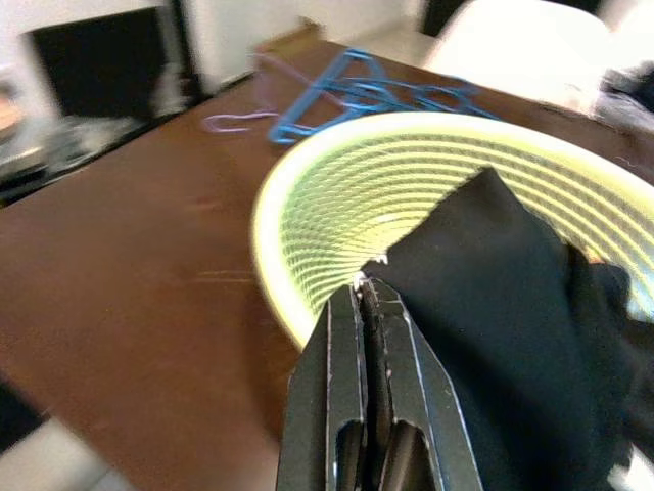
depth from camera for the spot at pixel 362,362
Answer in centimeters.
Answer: 7.2 centimeters
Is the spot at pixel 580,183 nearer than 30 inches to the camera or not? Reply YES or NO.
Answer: YES
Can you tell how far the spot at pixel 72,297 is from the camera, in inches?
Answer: 14.0 inches
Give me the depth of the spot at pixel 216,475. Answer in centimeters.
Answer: 25.6 centimeters
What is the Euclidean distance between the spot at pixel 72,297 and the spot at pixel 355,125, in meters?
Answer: 0.278 meters
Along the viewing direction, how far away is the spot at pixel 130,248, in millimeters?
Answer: 398 millimeters
